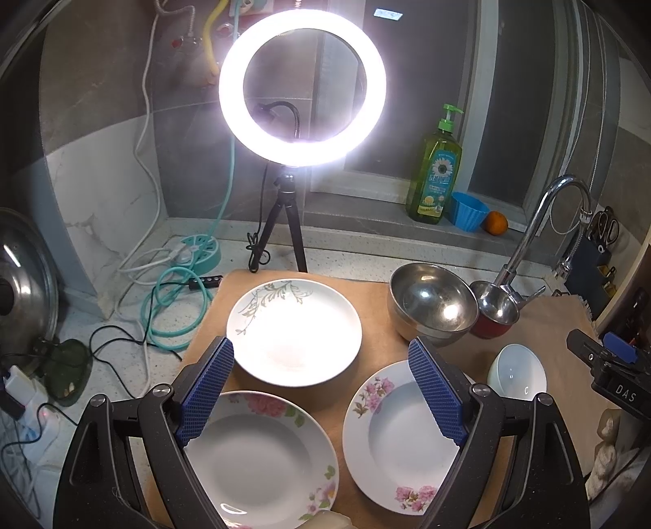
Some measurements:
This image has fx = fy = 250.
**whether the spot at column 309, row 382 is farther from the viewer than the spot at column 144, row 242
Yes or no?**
no

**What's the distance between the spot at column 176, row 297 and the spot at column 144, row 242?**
Looks like 176 millimetres.

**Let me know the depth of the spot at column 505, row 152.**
Maybe 512 millimetres.

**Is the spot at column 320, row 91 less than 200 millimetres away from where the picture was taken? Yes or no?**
no

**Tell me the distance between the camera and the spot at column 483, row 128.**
It's about 467 millimetres away.

